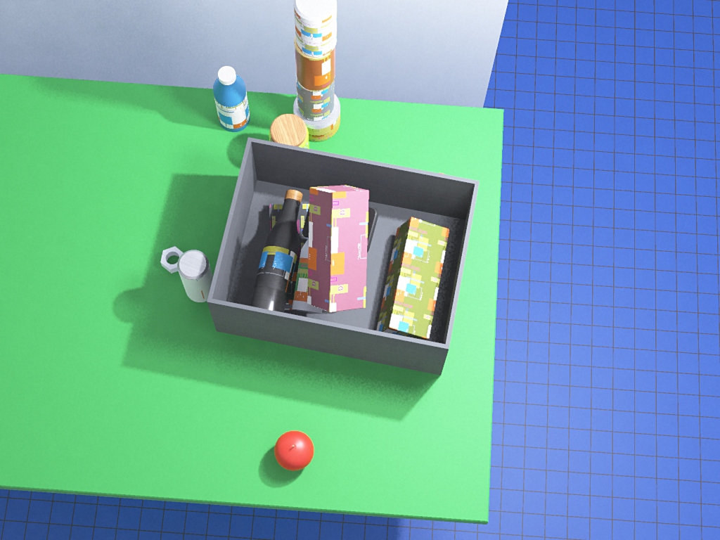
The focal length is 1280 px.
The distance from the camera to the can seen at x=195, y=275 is 2.14 m.
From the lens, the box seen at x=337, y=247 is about 2.06 m away.
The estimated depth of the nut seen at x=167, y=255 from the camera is 2.28 m.
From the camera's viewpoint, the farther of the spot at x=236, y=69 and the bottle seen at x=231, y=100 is the spot at x=236, y=69.
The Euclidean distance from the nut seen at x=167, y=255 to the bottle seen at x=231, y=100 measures 0.30 m.
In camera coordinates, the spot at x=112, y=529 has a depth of 2.77 m.
